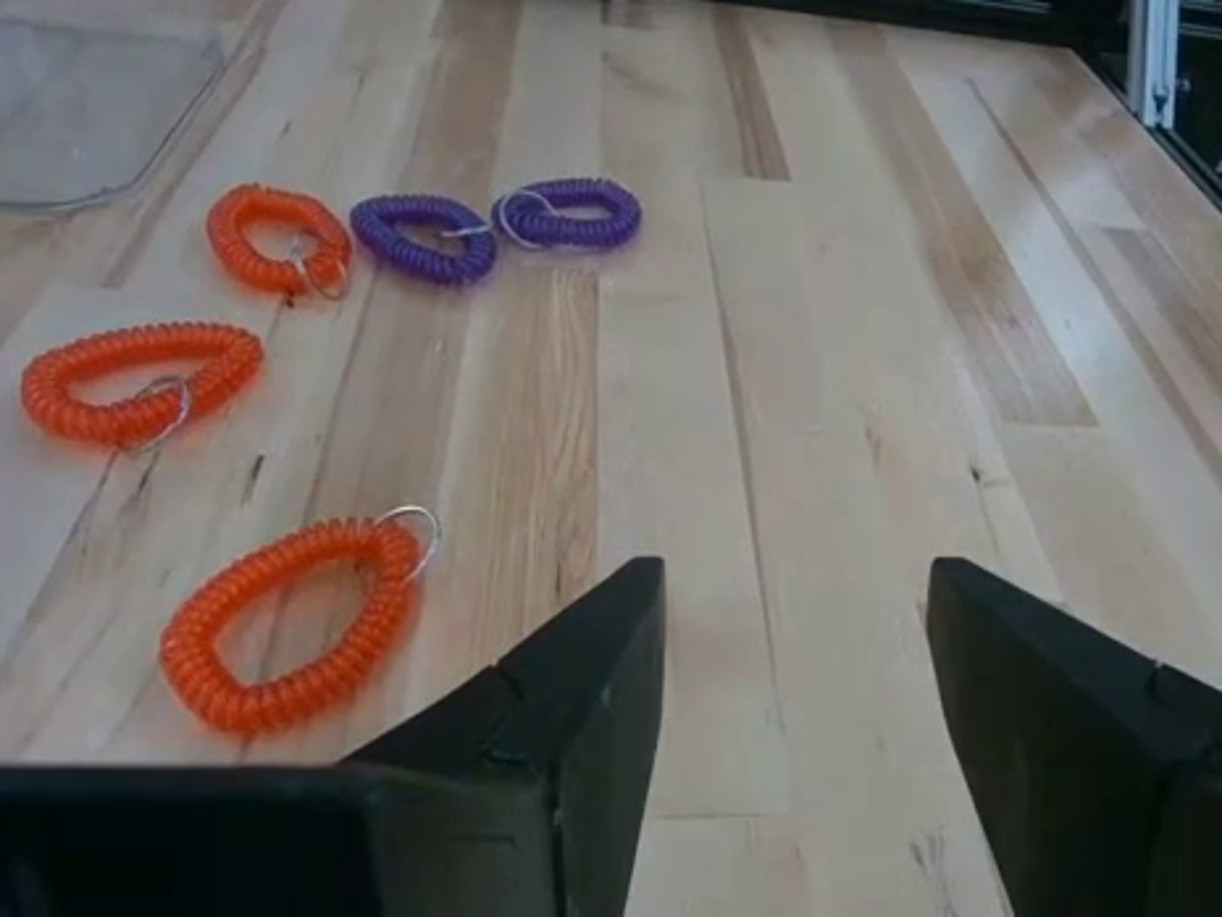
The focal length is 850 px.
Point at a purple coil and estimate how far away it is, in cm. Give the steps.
Location: (384, 211)
Endpoints: (354, 211), (496, 259)
Span in the image = √((496 - 354)² + (259 - 211)²) = 150 px
True span ≈ 5.7 cm
Distance = focal length × true span / span in the image = 850 × 5.7 / 150 = 32.3 cm
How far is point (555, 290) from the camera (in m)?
0.318
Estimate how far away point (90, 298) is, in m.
0.278
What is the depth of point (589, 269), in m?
0.330
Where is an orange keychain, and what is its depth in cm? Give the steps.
Location: (290, 274)
Endpoints: (206, 225), (349, 257)
Span in the image = √((349 - 206)² + (257 - 225)²) = 147 px
True span ≈ 5.2 cm
Distance = focal length × true span / span in the image = 850 × 5.2 / 147 = 30.1 cm
